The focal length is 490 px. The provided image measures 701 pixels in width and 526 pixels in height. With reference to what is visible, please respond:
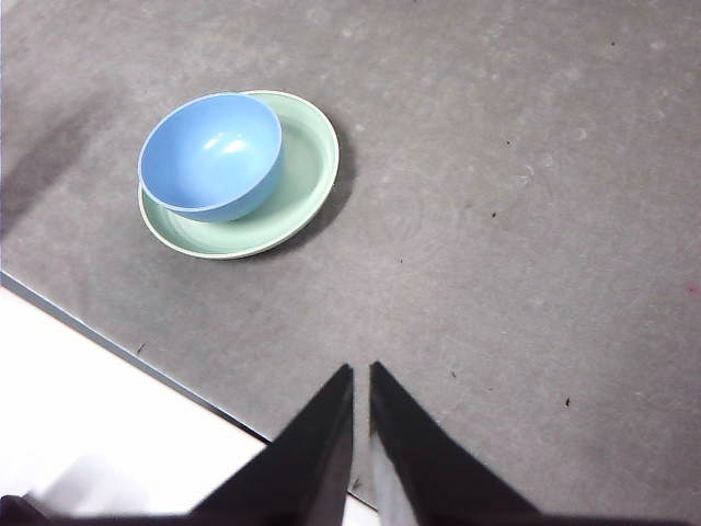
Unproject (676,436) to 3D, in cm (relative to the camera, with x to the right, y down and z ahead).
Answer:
(21.4, 11.8, 33.4)

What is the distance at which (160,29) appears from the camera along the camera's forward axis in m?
0.639

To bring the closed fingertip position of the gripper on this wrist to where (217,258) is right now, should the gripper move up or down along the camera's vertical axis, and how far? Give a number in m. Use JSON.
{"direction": "up", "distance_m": 0.033}

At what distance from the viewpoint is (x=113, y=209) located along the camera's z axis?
20.07 inches

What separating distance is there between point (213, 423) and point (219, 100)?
294 millimetres

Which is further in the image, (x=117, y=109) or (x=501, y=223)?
(x=117, y=109)

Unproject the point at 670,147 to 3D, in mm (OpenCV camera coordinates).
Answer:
(275, -101, 438)

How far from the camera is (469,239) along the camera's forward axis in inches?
16.78

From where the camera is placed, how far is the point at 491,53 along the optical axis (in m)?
0.525

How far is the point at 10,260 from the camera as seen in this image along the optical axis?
1.639ft

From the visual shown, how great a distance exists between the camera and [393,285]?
1.368 feet

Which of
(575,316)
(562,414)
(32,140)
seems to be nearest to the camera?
(562,414)

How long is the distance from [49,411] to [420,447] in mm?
442

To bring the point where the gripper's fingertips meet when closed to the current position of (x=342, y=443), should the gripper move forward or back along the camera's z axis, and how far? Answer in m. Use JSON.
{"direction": "back", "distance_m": 0.028}

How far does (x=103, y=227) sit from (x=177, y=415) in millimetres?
220

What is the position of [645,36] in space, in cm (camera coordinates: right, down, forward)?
(29.0, -22.8, 50.1)

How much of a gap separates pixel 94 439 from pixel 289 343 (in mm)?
173

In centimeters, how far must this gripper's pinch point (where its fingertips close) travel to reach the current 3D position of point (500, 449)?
26.5

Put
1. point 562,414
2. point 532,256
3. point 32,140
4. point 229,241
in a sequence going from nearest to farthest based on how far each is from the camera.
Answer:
point 562,414 < point 532,256 < point 229,241 < point 32,140

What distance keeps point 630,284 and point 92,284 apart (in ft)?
1.545

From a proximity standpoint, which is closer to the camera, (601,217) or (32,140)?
(601,217)

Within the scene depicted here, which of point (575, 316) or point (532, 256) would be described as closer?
point (575, 316)

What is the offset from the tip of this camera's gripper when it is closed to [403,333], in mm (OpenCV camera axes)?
(35, 28, 274)

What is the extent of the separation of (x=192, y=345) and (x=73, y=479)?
13.2 centimetres

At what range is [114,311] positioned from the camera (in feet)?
1.481

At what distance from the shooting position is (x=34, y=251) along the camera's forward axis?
1.637ft

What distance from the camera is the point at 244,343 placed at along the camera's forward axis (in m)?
0.416
